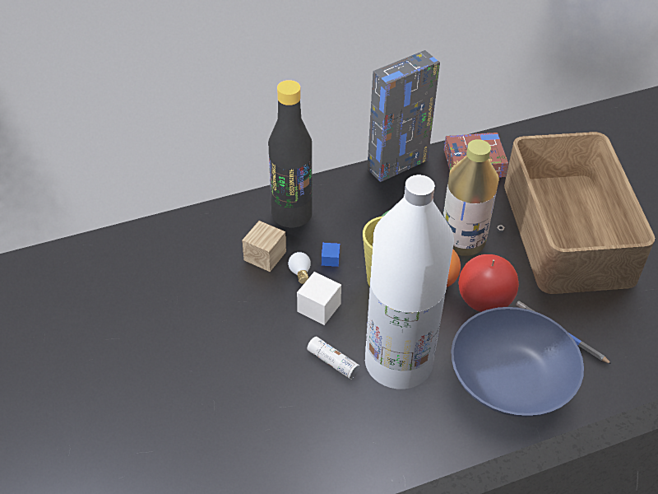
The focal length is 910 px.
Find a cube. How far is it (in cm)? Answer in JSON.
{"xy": [264, 245], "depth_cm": 124.6}
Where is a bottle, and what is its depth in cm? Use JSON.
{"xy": [471, 198], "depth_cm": 121.3}
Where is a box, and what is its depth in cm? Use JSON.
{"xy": [401, 114], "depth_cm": 131.9}
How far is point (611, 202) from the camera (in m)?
1.33
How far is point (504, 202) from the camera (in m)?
1.37
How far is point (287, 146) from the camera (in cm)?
122.0
